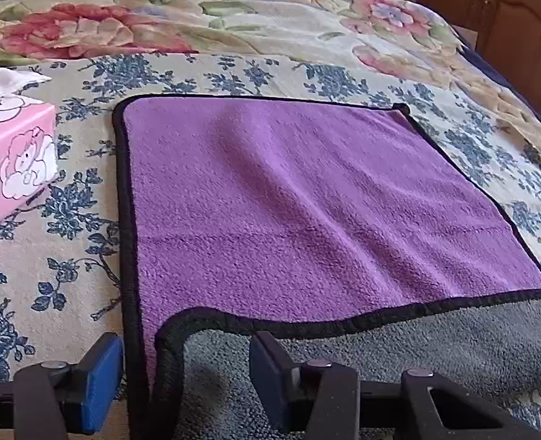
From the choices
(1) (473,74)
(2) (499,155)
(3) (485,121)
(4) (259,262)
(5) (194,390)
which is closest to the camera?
(5) (194,390)

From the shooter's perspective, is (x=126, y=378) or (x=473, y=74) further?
(x=473, y=74)

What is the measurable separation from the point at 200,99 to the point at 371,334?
0.259 meters

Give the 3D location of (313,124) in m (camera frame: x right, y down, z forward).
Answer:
(0.038, -0.080, 0.387)

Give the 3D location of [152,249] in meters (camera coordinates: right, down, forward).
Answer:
(-0.059, 0.015, 0.227)

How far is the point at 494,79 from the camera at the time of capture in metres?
0.791

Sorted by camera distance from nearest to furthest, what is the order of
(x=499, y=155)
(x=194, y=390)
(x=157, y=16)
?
(x=194, y=390) → (x=499, y=155) → (x=157, y=16)

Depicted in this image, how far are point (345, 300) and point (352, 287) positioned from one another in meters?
0.011

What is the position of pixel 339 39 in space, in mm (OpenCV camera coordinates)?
(120, -290, 706)

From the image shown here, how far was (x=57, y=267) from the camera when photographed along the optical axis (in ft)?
0.685

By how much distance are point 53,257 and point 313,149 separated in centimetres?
21.2

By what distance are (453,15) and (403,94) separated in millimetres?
1346

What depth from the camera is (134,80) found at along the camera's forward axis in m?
0.407

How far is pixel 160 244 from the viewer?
23.1 centimetres

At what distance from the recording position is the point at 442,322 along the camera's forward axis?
0.730ft

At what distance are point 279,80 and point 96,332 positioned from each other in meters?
0.351

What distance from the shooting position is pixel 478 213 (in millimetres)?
327

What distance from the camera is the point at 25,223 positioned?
22.7 cm

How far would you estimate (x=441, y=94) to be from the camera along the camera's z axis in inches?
22.30

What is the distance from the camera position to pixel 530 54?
1259 millimetres

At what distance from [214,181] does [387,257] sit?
116 millimetres

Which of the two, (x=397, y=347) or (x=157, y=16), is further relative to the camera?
(x=157, y=16)

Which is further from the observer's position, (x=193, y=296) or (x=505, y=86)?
(x=505, y=86)
